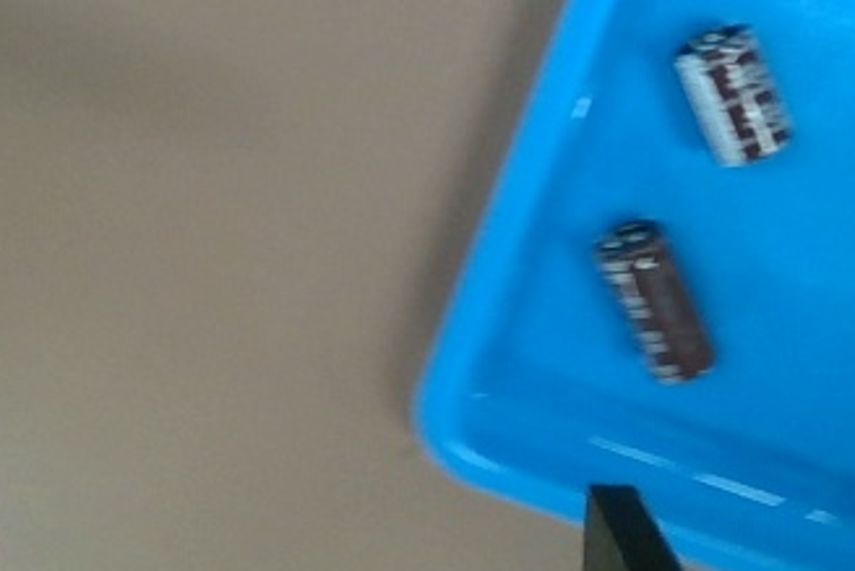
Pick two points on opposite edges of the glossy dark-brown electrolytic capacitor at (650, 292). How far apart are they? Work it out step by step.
Real size ≈ 6.6 cm
Opposite edges: (620, 225), (690, 380)
Size in the image = sqrt((690 - 620)^2 + (380 - 225)^2) = 170 px
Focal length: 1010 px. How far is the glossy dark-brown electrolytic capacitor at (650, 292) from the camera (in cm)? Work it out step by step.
Distance = focal length * real size / size in the image = 1010 * 6.6 / 170 = 39.2 cm
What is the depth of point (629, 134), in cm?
40.2
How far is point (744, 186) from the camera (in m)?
0.40
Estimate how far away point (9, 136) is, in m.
0.44
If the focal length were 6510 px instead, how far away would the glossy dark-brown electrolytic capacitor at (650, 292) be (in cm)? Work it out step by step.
Distance = focal length * real size / size in the image = 6510 * 6.6 / 170 = 252.7 cm
